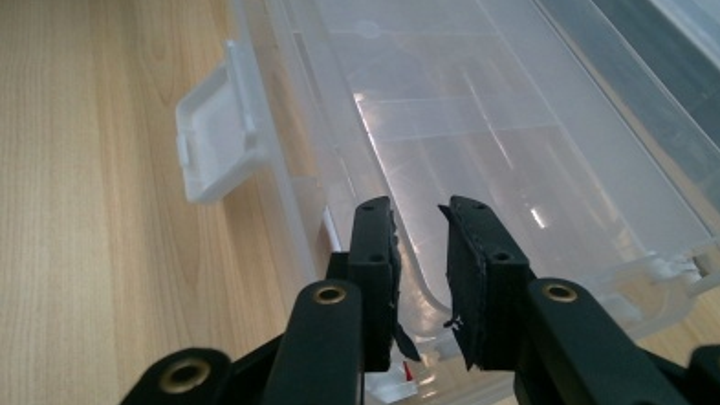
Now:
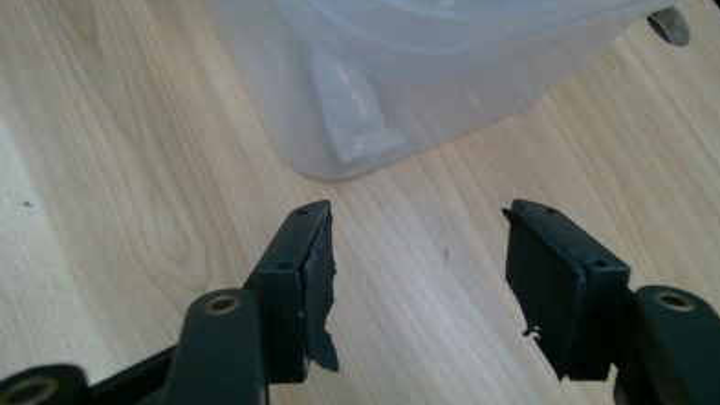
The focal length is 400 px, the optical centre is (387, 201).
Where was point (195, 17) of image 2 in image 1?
[271, 262]
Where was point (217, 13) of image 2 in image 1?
[288, 258]
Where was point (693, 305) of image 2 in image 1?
on the gripper
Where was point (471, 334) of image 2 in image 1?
out of view
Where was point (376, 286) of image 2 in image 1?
out of view
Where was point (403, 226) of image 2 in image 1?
out of view
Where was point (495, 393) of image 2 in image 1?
out of view
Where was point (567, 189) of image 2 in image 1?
out of view
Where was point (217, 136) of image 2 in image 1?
hidden
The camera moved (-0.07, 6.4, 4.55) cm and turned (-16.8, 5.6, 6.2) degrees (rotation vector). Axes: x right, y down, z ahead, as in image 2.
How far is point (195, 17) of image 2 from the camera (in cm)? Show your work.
In image 1: (271, 262)
Lens distortion: small
Without the rotation = (271, 262) rotated by (16.8, -5.6, -6.2) degrees = (229, 159)
Parallax in y = 159 - 17 = 142 px
Pixels from centre = 159 - 201 = -42 px
Depth = (focal length * move down - pixels from centre * move ahead) / parallax = (400 * 6.4 - (-42) * 4.55) / 142 = (2560 - (-191.1)) / 142 = 2751.1 / 142 = 19.4 cm
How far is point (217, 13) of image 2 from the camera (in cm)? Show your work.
In image 1: (288, 258)
Lens distortion: small
Without the rotation = (288, 258) rotated by (16.8, -5.6, -6.2) degrees = (246, 153)
Parallax in y = 153 - 13 = 140 px
Pixels from centre = 153 - 201 = -48 px
Depth = (focal length * move down - pixels from centre * move ahead) / parallax = (400 * 6.4 - (-48) * 4.55) / 140 = (2560 - (-218.4)) / 140 = 2778.4 / 140 = 19.8 cm
